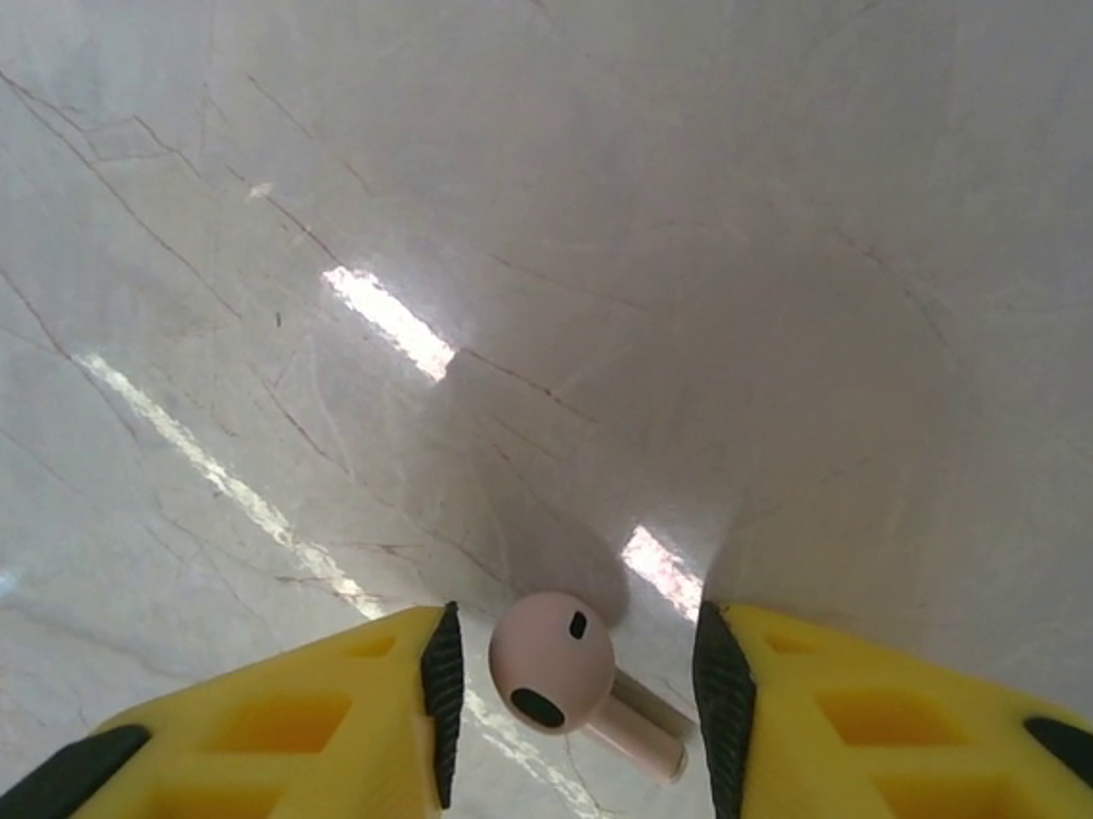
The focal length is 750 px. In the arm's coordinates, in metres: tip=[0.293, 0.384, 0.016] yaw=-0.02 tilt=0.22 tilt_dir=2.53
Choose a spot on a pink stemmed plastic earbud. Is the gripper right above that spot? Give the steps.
Pink stemmed plastic earbud: pixel (552, 655)
Where the gripper would land: (579, 645)
Offset right in the image ≈ -0.002 m
Offset up in the image ≈ 0.004 m
Image right, in the arm's axes = (cos(yaw), sin(yaw)) = (cos(-0.02), sin(-0.02)) = (1.000, -0.020)
Image up, in the arm's axes = (-sin(yaw), cos(yaw)) = (0.020, 1.000)
Move = offset right × image right + offset up × image up = -0.002 × (1.000, -0.020) + 0.004 × (0.020, 1.000) = (-0.002, 0.004) m
Target = tip + move = (0.293, 0.384) + (-0.002, 0.004) = (0.291, 0.388) m
Distance to move = √((-0.002)² + 0.004²) = 0.004 m
Lined up (within 0.02 m)? 0.004 < 0.02, so yes
